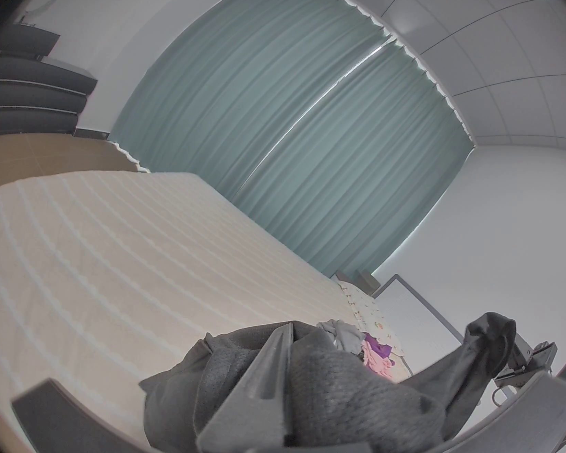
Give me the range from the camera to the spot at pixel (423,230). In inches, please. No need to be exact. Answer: 63
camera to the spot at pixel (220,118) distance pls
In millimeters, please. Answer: 1459
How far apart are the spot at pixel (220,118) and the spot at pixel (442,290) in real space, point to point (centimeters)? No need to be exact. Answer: 240
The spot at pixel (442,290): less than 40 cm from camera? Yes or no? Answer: no
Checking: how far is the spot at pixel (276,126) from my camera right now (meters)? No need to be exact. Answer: 1.48
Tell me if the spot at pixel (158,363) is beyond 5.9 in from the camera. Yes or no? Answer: yes
